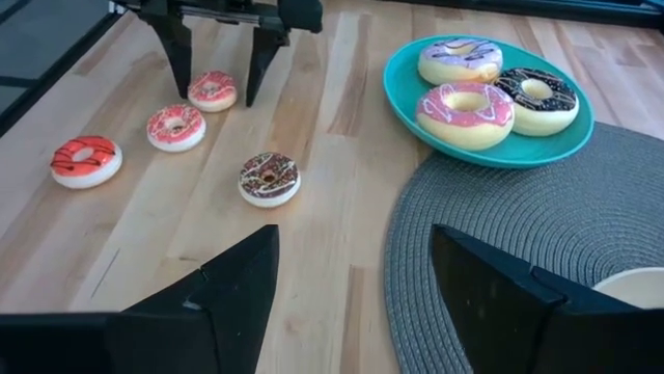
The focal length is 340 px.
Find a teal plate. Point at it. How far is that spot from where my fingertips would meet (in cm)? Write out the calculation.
Where the fingertips would meet: pixel (363, 242), depth: about 10.9 cm
Teal plate: pixel (522, 152), depth: about 31.0 cm
Forward = object depth - fingertip depth = 31.0 - 10.9 = 20.1 cm
Right of the fingertips: about 16.7 cm
Down from the fingertips: about -4.9 cm
Total distance = sqrt(forward^2 + right^2 + down^2) = sqrt(20.1^2 + 16.7^2 + (-4.9)^2) = 26.6 cm
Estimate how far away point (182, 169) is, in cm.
28.6
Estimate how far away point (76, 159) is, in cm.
26.5
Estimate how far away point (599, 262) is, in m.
0.253
